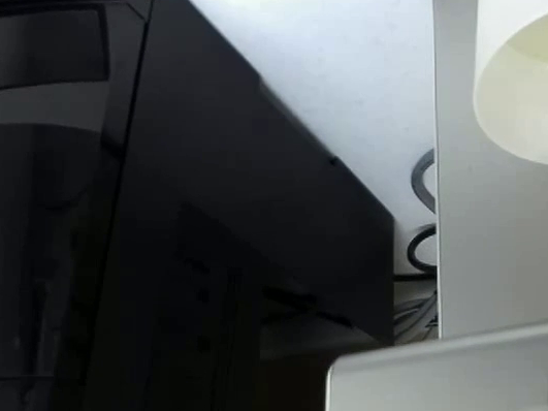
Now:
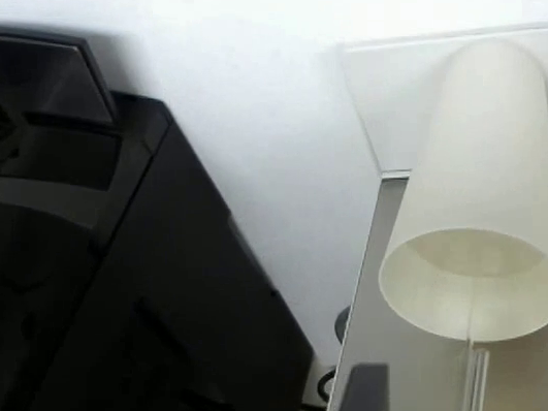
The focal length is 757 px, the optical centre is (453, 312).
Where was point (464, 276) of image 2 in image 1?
out of view
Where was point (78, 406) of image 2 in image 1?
[149, 346]
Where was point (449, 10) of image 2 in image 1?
out of view
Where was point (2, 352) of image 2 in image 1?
[39, 306]
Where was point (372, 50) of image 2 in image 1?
out of view
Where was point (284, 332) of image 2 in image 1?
[356, 202]
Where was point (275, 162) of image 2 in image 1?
out of view
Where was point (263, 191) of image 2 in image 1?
[291, 37]
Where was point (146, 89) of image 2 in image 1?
out of view
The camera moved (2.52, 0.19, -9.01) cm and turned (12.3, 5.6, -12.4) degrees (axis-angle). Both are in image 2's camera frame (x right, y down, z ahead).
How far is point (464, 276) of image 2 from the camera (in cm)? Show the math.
Match in image 1: out of view, so can't triangulate
Estimated depth ≈ 38.9 cm
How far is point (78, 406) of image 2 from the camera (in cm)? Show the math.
Match in image 1: (149, 346)
Lens distortion: small
Corrected for the turn = (149, 346) rotated by (-12.3, -5.6, 12.4) degrees = (32, 437)
Parallax in x = 32 - 78 = -46 px
Pixels from centre = 32 - 453 = -421 px
Depth = (focal length · move right - pixels from centre · move ahead) / parallax = (757 · 2.52 - (-421) · (-9.01)) / (-46) = (1907.64 - 3793.21) / (-46) = -1885.57 / (-46) = 41.0 cm
